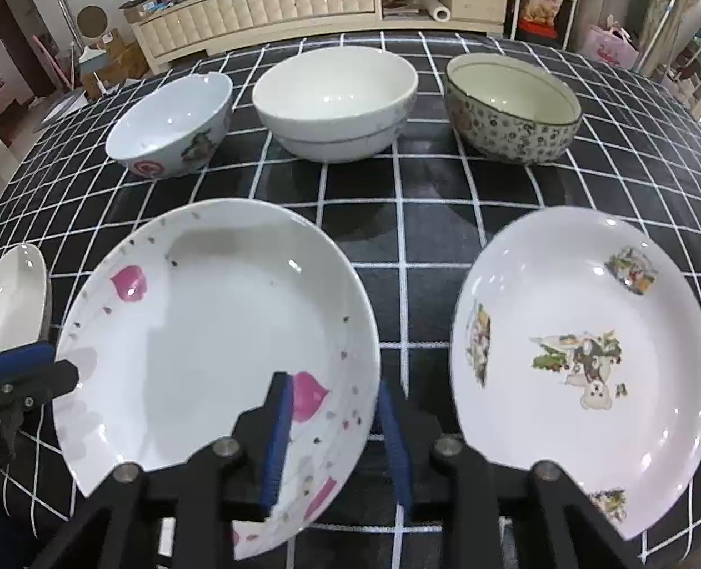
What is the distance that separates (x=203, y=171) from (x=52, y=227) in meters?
0.193

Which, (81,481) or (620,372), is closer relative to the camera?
(81,481)

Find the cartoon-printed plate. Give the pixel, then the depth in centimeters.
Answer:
[580, 361], 14.9 centimeters

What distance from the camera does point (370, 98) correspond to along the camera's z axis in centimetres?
24.0

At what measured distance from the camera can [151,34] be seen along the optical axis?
3.529 feet

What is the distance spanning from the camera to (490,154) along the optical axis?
20.9cm

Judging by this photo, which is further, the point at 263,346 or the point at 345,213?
the point at 345,213

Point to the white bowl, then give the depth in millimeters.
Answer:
(334,101), 243 millimeters

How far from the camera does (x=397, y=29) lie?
48.41 inches

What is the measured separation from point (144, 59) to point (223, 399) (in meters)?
2.130

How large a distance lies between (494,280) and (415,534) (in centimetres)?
12.7

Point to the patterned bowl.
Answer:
(512, 109)

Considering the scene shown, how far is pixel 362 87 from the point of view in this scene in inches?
9.30

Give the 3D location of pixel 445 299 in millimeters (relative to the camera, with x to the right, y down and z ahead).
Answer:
(51, 8, 179)

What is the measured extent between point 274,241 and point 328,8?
1.517 metres

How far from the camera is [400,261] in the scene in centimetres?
19.2

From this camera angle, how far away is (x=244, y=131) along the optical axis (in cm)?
26.7

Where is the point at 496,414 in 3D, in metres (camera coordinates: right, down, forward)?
(0.068, 0.059, 0.138)

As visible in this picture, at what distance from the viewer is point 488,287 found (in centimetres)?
15.2

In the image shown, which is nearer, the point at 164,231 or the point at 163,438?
the point at 163,438

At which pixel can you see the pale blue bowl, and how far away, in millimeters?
[170, 126], 248 millimeters
